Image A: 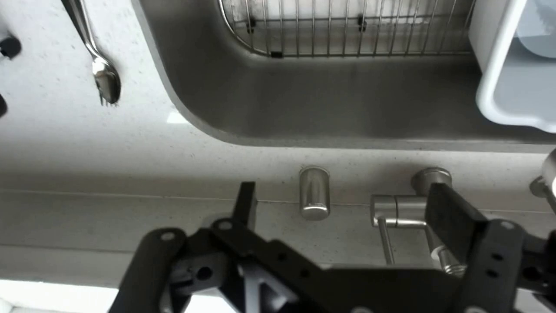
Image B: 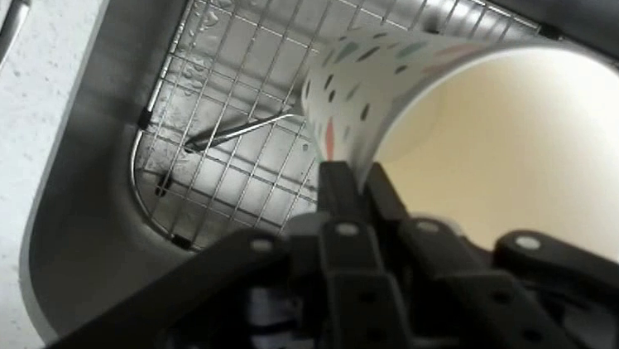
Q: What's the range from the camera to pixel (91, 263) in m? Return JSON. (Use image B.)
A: {"estimate_m": 0.556}
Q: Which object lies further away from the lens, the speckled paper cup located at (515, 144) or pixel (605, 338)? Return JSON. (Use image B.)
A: {"estimate": "speckled paper cup located at (515, 144)"}
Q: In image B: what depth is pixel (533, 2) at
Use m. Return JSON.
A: {"estimate_m": 0.532}
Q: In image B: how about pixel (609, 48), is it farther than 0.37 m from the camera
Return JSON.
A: {"estimate": true}
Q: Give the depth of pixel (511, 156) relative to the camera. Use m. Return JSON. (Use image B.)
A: {"estimate_m": 0.226}
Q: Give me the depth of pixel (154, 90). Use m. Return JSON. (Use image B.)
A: {"estimate_m": 0.604}
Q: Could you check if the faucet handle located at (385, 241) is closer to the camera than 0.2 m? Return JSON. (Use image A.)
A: {"estimate": false}
